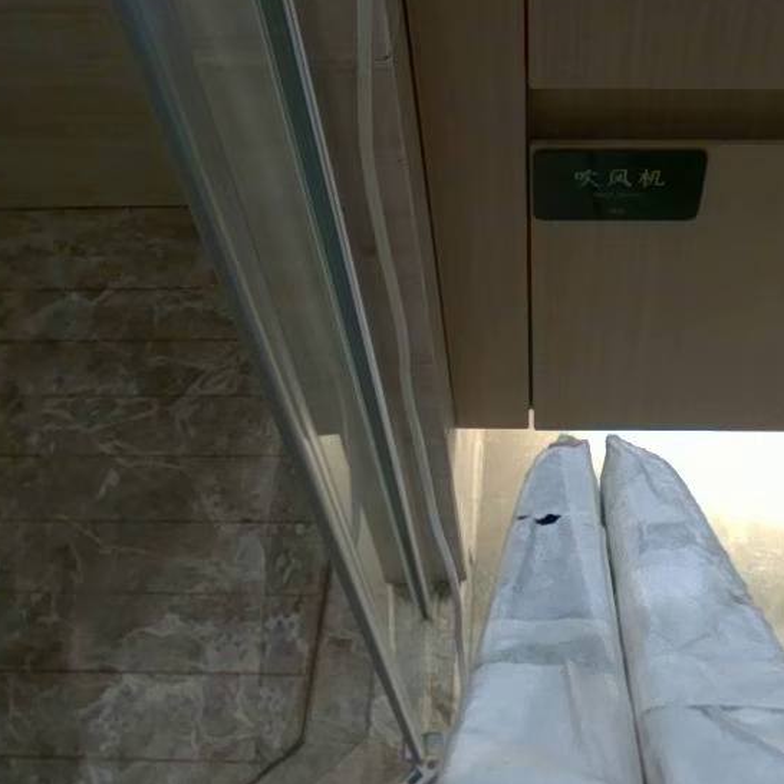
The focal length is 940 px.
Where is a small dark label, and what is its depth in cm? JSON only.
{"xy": [623, 184], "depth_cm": 51.3}
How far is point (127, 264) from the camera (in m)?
1.04
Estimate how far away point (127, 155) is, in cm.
103.2
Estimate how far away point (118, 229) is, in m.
1.07
